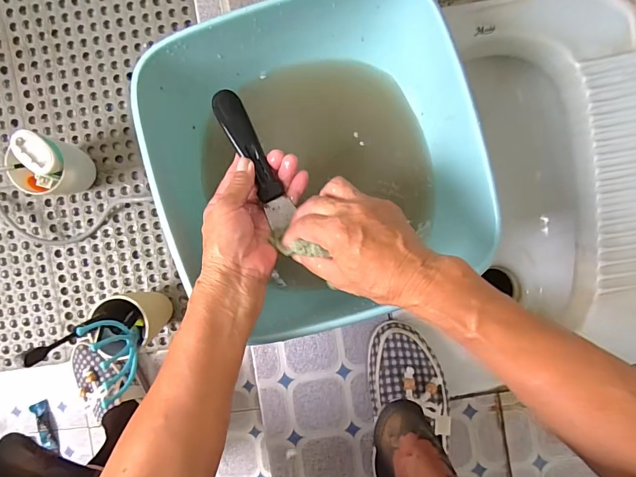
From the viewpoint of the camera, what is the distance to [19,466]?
400 millimetres

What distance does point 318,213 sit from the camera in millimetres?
342

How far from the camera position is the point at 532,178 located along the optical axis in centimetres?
59.2

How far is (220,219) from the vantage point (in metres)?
0.34

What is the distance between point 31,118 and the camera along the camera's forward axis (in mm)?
574

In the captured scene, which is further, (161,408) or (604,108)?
(604,108)

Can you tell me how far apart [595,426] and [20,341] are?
2.411 feet

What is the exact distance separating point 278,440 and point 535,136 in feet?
1.78

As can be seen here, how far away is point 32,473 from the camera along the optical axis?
0.41 metres

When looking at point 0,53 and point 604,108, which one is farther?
point 0,53

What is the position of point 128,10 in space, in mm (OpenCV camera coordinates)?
(-285, -341, 569)

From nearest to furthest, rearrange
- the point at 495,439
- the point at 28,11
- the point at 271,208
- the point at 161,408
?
1. the point at 161,408
2. the point at 271,208
3. the point at 495,439
4. the point at 28,11

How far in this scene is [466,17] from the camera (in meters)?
0.51

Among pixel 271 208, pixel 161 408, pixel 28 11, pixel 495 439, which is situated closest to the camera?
pixel 161 408

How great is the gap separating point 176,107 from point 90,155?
25.1cm

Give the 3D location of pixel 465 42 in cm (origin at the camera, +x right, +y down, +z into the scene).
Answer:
(19.2, -25.6, 52.4)

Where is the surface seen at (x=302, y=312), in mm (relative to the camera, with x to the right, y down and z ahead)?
(-17, 78, 408)

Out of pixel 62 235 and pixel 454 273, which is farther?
pixel 62 235

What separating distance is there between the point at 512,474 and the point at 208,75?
0.61 metres

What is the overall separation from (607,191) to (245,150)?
457 mm

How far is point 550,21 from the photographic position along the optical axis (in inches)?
20.50

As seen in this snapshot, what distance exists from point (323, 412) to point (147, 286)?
325 mm

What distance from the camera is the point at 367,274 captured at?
30.5 centimetres
